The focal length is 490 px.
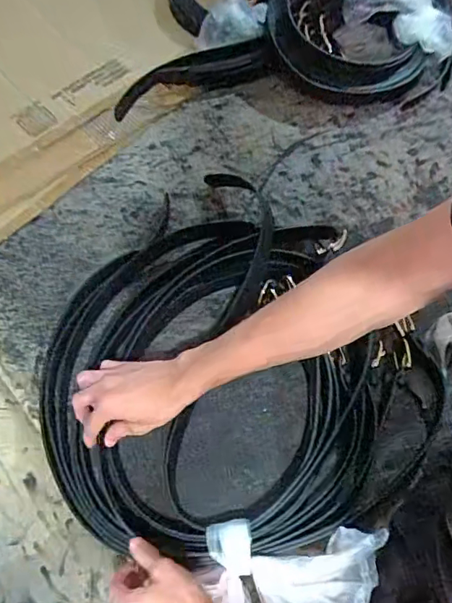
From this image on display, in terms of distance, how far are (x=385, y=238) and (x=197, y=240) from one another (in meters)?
0.378

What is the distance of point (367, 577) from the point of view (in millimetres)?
473

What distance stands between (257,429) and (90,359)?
248 millimetres

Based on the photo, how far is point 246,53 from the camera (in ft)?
3.136

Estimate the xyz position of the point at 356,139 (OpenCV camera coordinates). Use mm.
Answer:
(223, -273, 864)

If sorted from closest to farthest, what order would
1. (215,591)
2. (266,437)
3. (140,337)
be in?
1. (215,591)
2. (266,437)
3. (140,337)

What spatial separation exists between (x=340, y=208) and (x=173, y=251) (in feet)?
0.898

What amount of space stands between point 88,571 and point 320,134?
2.465 feet

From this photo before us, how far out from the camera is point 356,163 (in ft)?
2.758

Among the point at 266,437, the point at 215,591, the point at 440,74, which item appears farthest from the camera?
the point at 440,74

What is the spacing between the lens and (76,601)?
1.772 feet

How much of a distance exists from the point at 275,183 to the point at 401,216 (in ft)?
0.673

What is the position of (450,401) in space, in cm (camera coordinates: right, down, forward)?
(28.9, 12.9, 62.2)

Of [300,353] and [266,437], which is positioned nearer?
[300,353]

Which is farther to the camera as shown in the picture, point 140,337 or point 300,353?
point 140,337

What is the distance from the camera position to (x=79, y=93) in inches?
35.61

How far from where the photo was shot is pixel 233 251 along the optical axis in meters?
0.686

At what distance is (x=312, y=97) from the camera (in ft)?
2.902

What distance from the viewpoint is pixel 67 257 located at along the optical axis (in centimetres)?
75.2

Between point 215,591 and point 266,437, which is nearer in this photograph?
point 215,591

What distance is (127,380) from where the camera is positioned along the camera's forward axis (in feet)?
1.684

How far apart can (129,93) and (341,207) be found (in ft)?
1.399

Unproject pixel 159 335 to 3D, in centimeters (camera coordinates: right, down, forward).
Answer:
(-9.3, 4.9, 69.0)
